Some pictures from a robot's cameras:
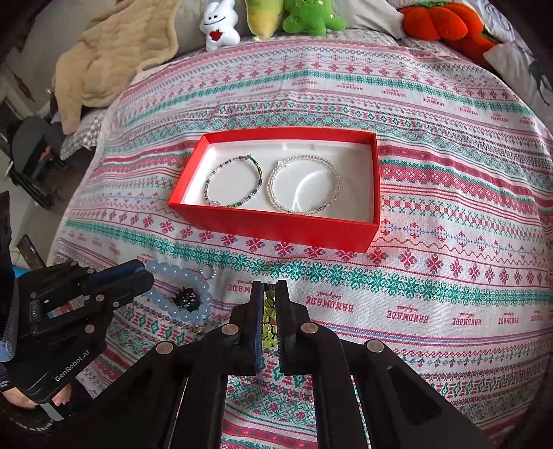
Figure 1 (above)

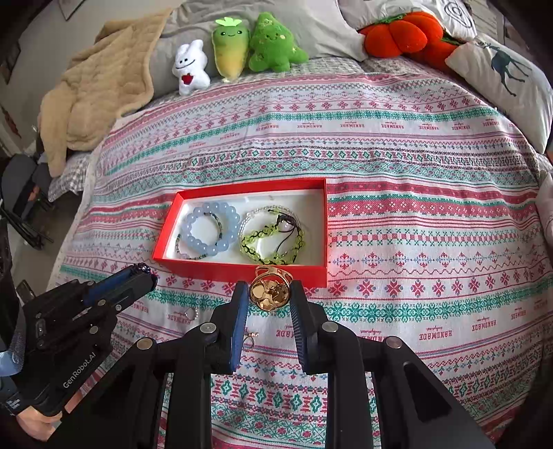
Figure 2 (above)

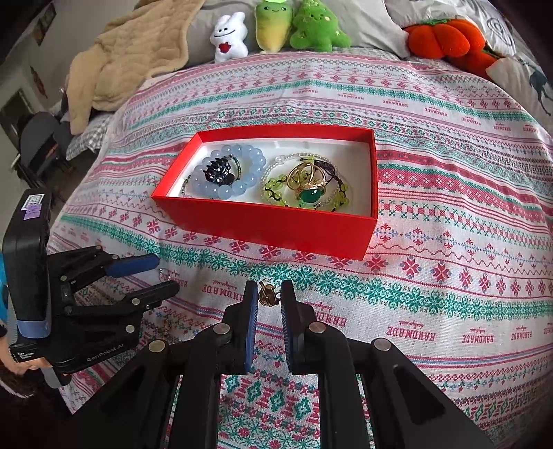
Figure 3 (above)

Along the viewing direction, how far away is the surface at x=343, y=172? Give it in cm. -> 15.3 centimeters
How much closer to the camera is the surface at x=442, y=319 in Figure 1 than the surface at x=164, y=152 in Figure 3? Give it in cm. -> 15.4 centimeters
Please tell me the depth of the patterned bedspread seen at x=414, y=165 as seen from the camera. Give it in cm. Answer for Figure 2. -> 23.8 centimeters
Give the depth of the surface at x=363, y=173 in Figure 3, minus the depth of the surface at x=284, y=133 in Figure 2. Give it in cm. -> -17.2 centimeters
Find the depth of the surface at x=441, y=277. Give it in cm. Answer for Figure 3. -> 12.0 centimeters
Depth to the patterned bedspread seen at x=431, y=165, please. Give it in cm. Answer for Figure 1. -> 17.5 centimeters
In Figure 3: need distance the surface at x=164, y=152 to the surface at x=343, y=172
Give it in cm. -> 26.5 centimeters
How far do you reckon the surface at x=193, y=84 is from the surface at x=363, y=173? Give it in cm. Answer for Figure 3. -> 45.3 centimeters
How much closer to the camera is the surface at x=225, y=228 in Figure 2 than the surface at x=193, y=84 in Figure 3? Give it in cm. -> 15.5 centimeters
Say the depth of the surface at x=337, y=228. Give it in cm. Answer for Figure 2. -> 23.0 centimeters
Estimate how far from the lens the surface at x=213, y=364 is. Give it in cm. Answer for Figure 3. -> 5.9 centimeters
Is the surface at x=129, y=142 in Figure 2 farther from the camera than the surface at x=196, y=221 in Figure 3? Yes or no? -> Yes
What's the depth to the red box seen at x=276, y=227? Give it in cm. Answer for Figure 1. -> 17.0 centimeters
